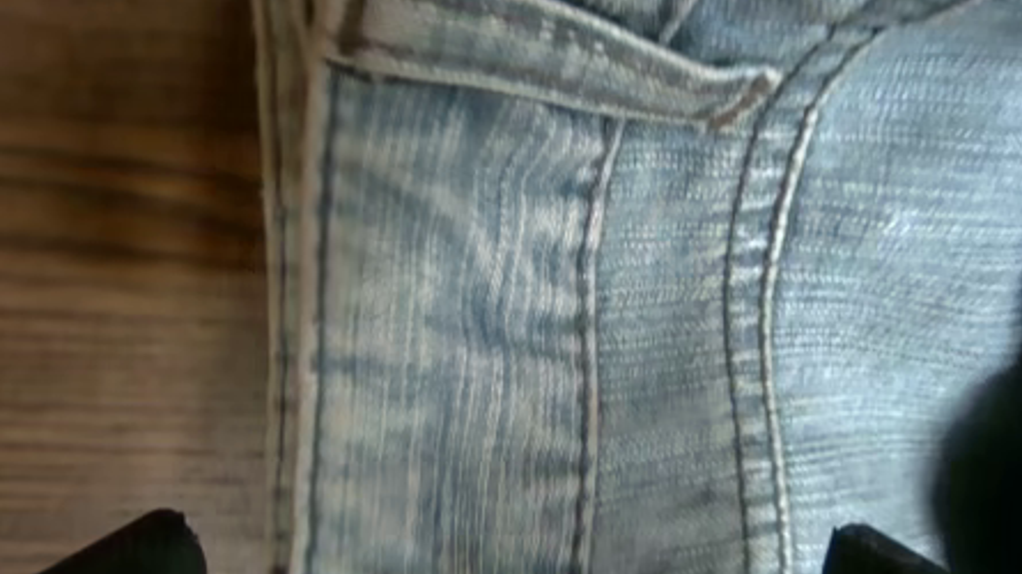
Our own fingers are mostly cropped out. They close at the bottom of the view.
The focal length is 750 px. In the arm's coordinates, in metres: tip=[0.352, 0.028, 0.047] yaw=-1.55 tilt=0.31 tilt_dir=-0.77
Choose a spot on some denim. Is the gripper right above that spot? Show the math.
Denim: pixel (736, 138)
Where the gripper would land: (500, 541)
Error right in the image ≈ 0.035 m
Error up in the image ≈ 0.051 m
Image right, in the arm's axes = (cos(yaw), sin(yaw)) = (cos(-1.55), sin(-1.55)) = (0.021, -1.000)
Image up, in the arm's axes = (-sin(yaw), cos(yaw)) = (1.000, 0.021)
Move = error right × image right + error up × image up = 0.035 × (0.021, -1.000) + 0.051 × (1.000, 0.021) = (0.052, -0.034) m
Goal = tip + move = (0.352, 0.028) + (0.052, -0.034) = (0.404, -0.006) m
Distance to move = √(0.052² + (-0.034)²) = 0.062 m
Lined up (within 0.02 m)? 0.062 ≥ 0.02, so no
